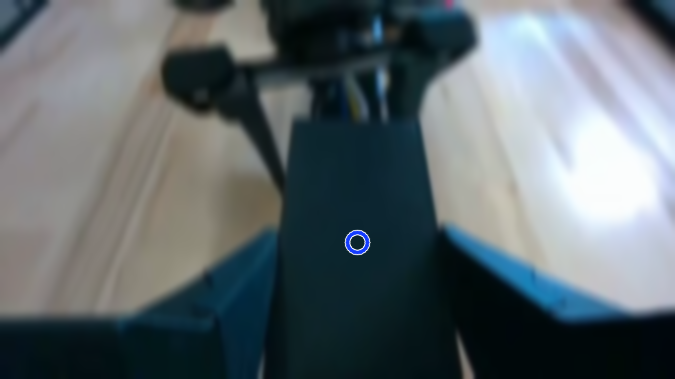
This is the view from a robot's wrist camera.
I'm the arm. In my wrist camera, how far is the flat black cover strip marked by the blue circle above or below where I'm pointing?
up 0.8 centimeters
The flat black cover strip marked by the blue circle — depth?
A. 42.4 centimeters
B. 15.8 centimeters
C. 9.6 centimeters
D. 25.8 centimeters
C
